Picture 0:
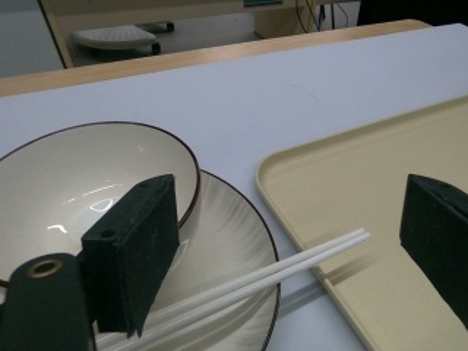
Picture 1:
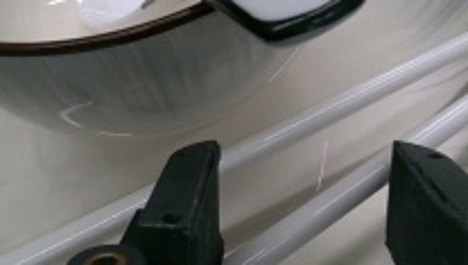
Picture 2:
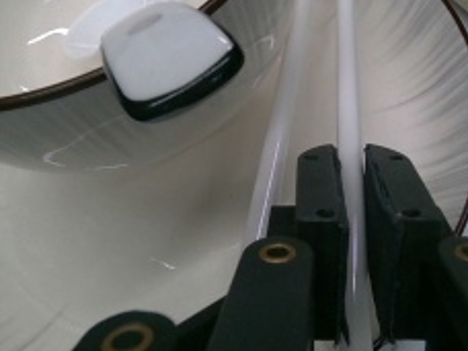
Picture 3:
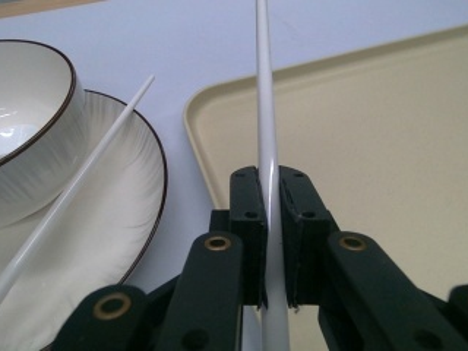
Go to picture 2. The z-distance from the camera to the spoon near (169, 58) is 62 mm.
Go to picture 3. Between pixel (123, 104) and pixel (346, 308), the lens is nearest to pixel (346, 308).
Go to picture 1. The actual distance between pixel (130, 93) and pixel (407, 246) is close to 61 mm.
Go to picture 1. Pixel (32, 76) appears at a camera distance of 95 mm.
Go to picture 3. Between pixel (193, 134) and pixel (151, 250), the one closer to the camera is pixel (151, 250).
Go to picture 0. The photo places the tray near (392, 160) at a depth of 293 mm.
